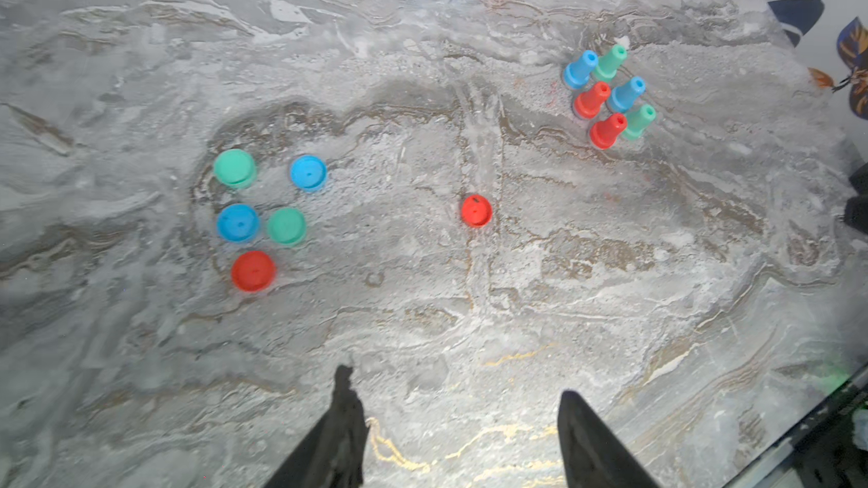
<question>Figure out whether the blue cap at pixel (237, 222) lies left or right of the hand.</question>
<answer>left</answer>
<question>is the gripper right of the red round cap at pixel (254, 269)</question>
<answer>yes</answer>
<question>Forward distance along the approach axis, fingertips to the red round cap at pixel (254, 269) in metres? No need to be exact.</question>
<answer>0.13 m</answer>
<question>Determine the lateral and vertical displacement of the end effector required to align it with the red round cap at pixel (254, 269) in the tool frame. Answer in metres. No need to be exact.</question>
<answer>0.14 m left; 0.05 m down</answer>
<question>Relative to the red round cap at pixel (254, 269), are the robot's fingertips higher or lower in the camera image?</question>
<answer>lower</answer>
